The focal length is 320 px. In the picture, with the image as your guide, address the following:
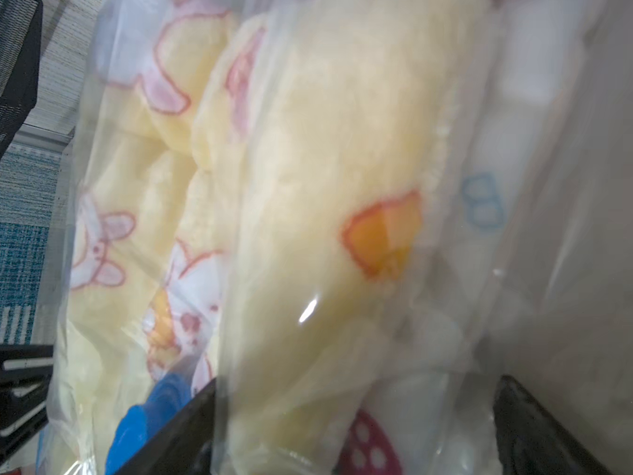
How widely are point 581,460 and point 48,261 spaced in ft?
2.494

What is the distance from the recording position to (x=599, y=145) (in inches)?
3.10

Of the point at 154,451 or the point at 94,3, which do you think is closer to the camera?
the point at 154,451

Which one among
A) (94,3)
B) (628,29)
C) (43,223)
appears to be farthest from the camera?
(43,223)

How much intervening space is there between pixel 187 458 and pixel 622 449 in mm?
109

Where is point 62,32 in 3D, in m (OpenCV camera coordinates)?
(-0.322, -0.247, 0.445)

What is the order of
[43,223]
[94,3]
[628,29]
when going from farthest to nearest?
[43,223], [94,3], [628,29]

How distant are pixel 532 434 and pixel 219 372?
0.097m

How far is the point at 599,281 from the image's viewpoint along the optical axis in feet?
0.259

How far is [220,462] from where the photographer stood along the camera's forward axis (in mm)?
97

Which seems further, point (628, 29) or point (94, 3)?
point (94, 3)

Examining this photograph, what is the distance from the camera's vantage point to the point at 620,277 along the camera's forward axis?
0.076 m

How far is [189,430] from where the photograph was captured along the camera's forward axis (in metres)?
0.081

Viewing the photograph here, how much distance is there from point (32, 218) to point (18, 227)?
25 millimetres

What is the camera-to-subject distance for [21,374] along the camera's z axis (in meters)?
0.288

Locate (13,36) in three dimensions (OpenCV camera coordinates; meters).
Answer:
(-0.371, -0.234, 0.441)

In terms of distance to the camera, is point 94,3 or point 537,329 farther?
point 94,3

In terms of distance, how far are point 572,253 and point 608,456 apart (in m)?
0.050

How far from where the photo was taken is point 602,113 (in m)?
0.078

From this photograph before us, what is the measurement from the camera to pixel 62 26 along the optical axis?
0.438 m

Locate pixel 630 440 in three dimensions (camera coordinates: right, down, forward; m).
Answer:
(0.081, 0.049, 0.073)

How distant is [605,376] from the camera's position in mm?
77

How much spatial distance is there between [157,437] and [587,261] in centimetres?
11.8
